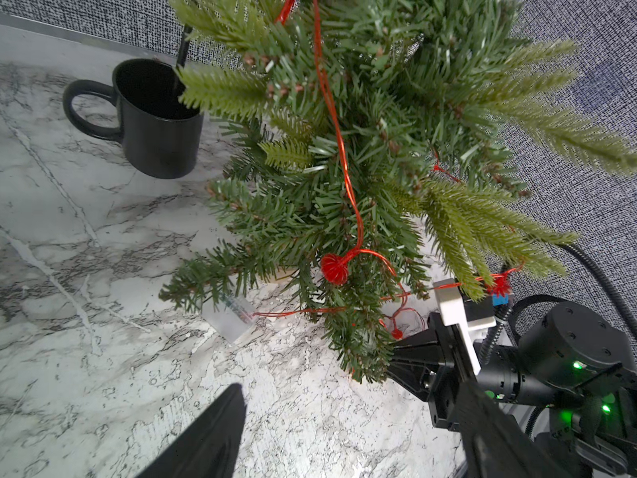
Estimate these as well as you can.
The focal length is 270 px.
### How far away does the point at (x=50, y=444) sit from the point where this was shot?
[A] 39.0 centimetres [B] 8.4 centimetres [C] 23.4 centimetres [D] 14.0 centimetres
C

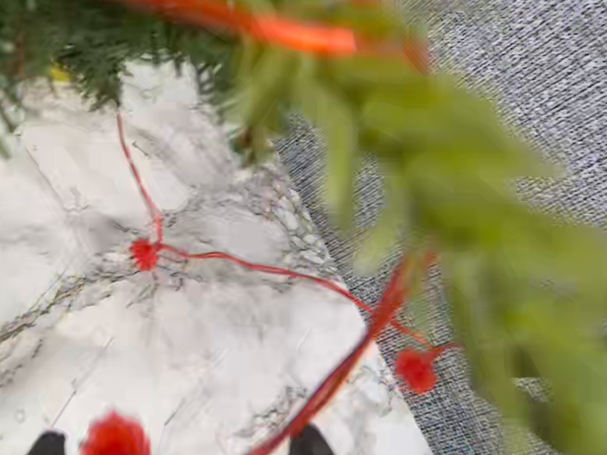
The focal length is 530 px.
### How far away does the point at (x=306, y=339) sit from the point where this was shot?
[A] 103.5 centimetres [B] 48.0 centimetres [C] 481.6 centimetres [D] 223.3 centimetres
B

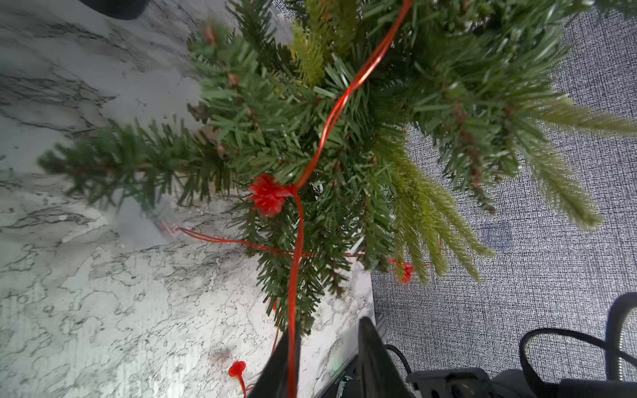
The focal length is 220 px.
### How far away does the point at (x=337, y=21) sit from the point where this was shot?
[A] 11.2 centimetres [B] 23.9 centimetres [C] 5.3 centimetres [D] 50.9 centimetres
A

